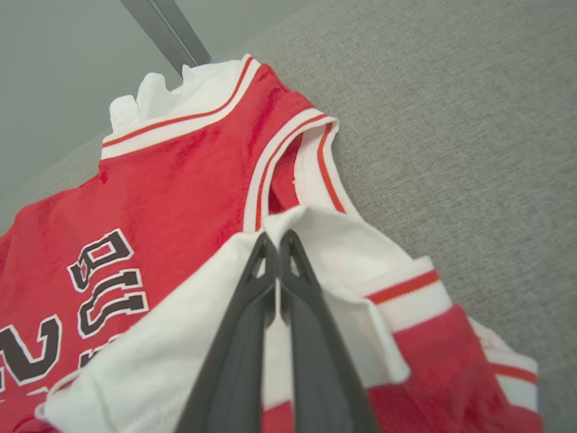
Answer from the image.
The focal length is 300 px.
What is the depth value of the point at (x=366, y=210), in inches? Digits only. 5.7
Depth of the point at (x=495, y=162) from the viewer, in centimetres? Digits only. 13.5
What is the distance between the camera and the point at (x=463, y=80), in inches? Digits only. 6.3
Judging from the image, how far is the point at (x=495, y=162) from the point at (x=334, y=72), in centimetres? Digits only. 11.3
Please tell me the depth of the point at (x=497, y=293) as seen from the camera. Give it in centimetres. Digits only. 11.3
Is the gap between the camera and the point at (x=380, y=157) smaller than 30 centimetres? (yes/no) Yes.
